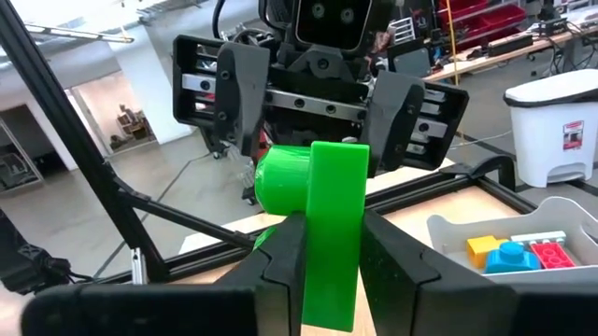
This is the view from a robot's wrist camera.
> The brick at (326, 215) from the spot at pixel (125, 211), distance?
61.8 centimeters.
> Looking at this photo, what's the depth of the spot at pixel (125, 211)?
59.5 centimeters.
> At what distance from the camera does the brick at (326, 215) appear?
9.6 centimeters.
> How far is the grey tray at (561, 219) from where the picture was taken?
42.0 centimeters.
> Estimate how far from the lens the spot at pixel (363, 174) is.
9.5 centimeters.
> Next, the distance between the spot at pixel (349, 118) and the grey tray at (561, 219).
42.2 centimeters.
